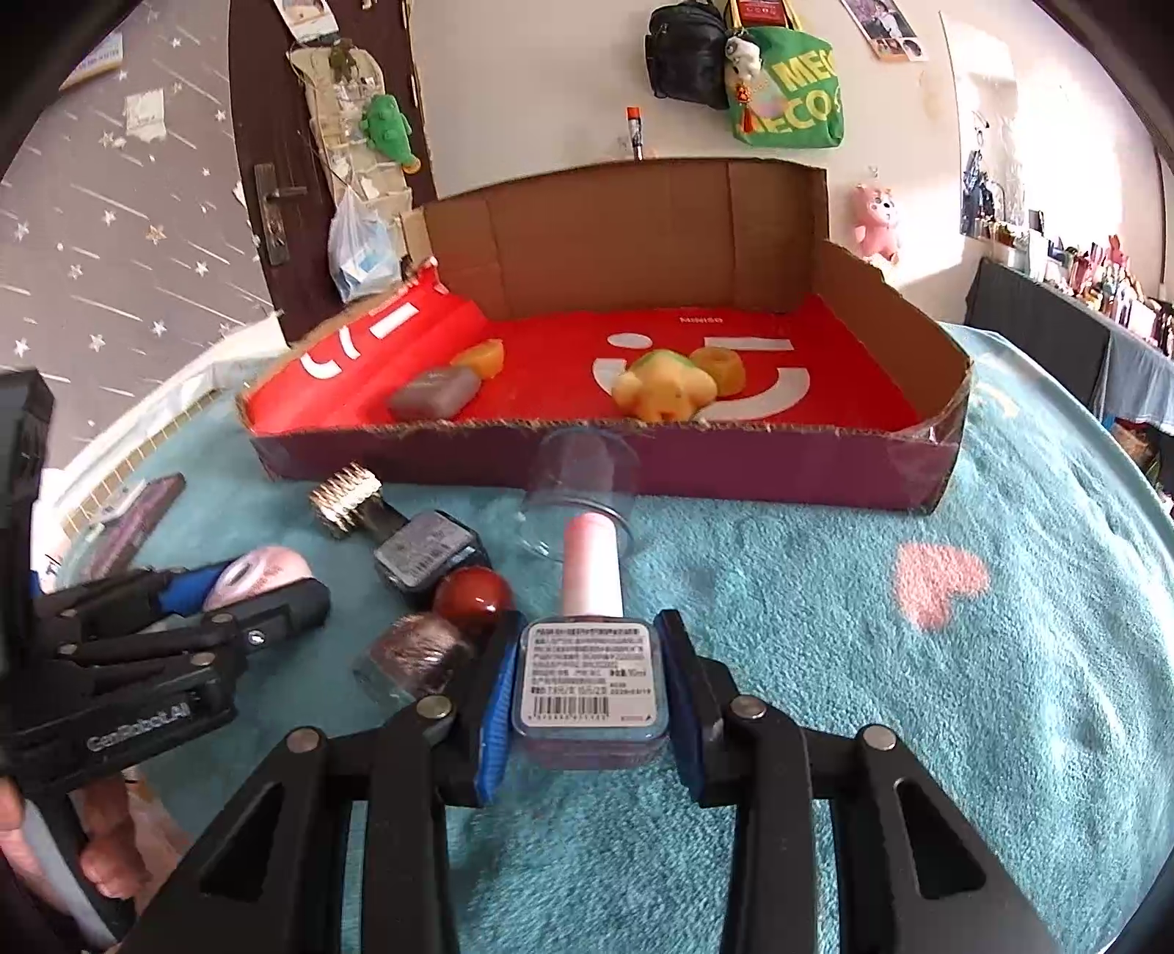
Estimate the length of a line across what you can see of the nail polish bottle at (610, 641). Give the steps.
Actual size ≈ 3.3 cm
Edge pixels: (519, 641), (660, 641)
Apparent size = 660 - 519 = 141 px
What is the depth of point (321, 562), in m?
0.179
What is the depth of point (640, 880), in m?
0.079
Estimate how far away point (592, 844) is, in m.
0.088
